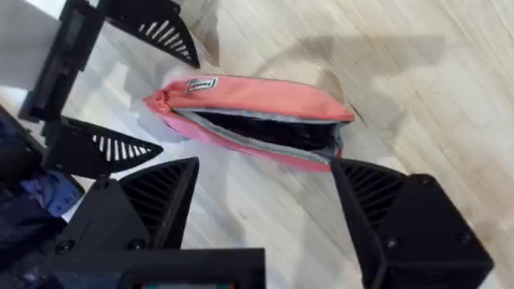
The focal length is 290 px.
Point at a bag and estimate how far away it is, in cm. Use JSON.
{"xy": [286, 107], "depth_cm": 28.4}
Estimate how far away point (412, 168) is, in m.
0.365
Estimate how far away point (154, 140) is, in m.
0.409
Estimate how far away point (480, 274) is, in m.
0.101
